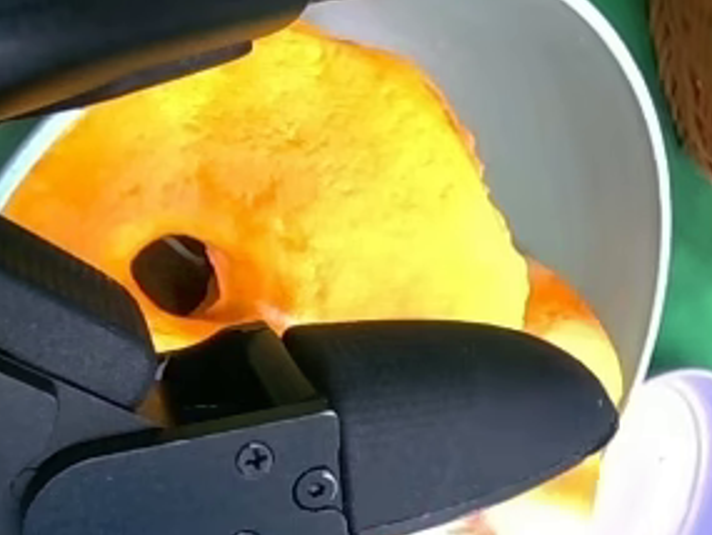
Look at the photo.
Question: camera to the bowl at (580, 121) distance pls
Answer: 25.1 centimetres

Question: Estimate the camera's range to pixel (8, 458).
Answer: 10.2 centimetres

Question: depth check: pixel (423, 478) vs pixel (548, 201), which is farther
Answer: Pixel (548, 201)

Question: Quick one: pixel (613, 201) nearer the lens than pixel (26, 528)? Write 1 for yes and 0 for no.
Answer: 0

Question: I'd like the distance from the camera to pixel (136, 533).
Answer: 10.8 centimetres

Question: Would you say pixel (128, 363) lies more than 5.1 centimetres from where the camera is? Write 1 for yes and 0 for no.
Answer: 1

